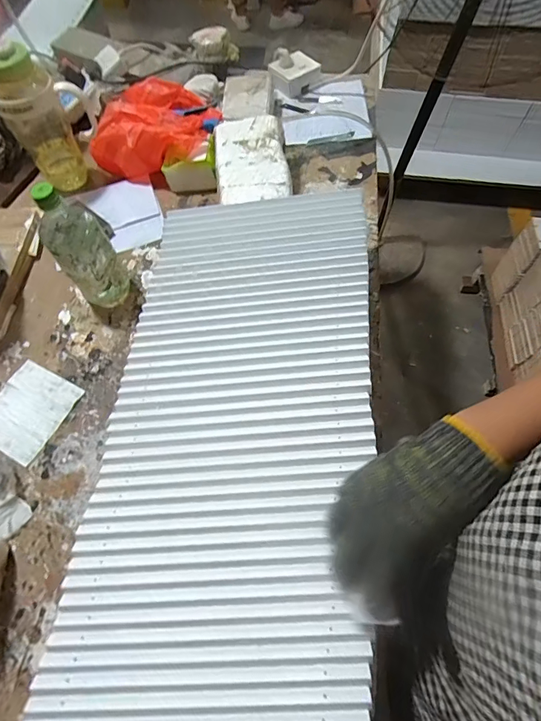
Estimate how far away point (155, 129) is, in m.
0.763
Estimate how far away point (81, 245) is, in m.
0.577
